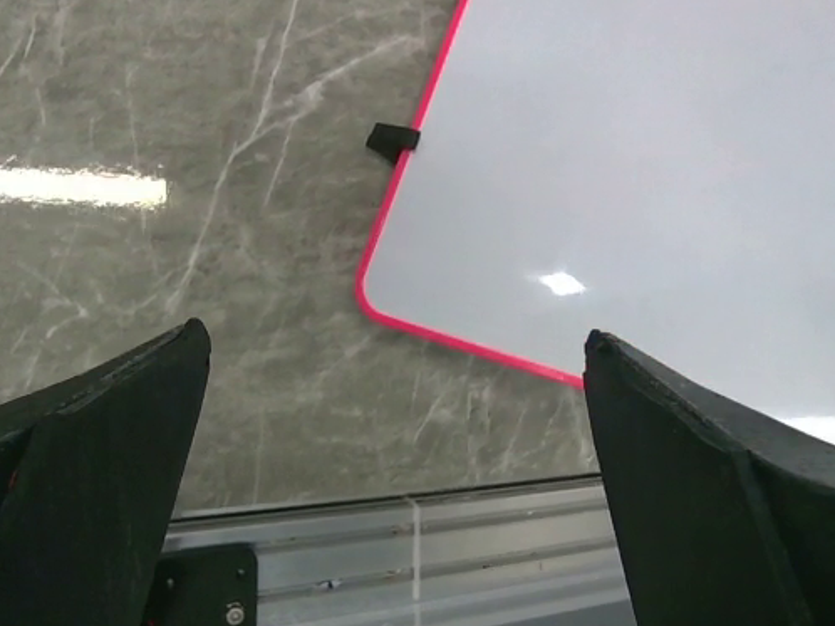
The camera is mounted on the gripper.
[request] How far does the hand have to reach forward to get level with the whiteboard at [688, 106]? Roughly is fine.
[reply] 24 centimetres.
[request] how far left or right do the fingers have to go to be in line with the whiteboard
Roughly is fine.
[reply] 16 centimetres right.
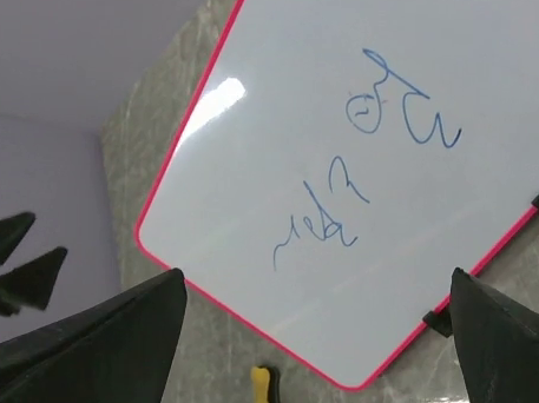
[request] How far does the hand have to reach forward to get level with the whiteboard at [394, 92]? Roughly is fine.
[reply] 24 centimetres.
[request] how far left or right do the fingers have to go to be in line with the whiteboard
Roughly is fine.
[reply] 5 centimetres right.
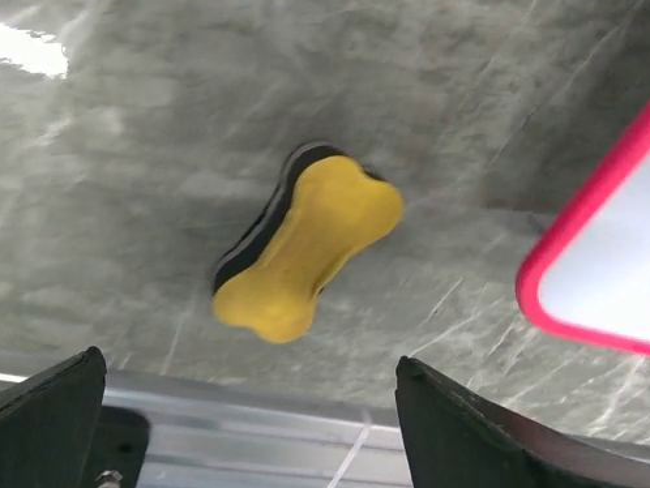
[request] How far does the hand have to reach forward to get level with the yellow sponge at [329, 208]? Roughly is fine.
[reply] 5 centimetres.
